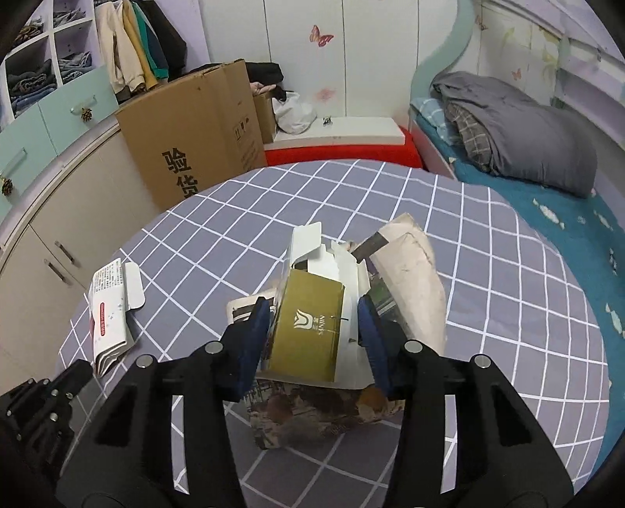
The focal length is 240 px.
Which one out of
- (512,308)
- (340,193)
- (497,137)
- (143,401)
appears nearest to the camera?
(143,401)

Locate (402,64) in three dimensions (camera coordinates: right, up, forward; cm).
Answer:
(47.5, 94.5, 97.0)

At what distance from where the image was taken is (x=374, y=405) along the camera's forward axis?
0.097 meters

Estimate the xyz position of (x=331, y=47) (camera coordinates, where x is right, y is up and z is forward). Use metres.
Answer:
(0.091, 1.005, 0.947)

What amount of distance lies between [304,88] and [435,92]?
71.7 centimetres

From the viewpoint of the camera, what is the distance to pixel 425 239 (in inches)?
5.23

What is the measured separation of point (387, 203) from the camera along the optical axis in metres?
0.226

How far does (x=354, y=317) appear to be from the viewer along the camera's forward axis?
113 mm

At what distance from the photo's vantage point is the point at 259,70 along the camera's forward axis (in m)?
0.918

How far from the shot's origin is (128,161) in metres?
0.702

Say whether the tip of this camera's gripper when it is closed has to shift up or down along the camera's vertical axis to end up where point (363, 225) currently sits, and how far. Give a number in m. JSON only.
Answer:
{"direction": "up", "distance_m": 0.050}

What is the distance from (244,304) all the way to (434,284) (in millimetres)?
122

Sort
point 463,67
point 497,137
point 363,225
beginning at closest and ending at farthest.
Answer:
point 363,225
point 497,137
point 463,67

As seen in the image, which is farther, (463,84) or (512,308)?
(463,84)

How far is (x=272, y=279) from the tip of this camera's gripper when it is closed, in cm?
6.0

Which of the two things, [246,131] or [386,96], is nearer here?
[246,131]

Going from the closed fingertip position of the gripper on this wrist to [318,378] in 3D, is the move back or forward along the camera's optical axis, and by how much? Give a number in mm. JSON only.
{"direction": "back", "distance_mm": 39}

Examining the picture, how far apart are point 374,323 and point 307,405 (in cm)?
6.0

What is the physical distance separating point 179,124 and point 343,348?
80.4 cm

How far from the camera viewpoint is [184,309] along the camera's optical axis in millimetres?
166

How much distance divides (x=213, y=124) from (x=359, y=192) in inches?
24.37

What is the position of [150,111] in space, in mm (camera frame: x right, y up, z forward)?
(-539, 426, 570)

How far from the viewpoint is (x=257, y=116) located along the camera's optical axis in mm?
979

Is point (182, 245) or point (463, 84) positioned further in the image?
point (463, 84)

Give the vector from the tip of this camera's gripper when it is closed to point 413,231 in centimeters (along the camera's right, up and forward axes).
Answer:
(5.8, 4.3, 0.7)

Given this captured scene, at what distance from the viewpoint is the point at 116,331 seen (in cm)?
12.8
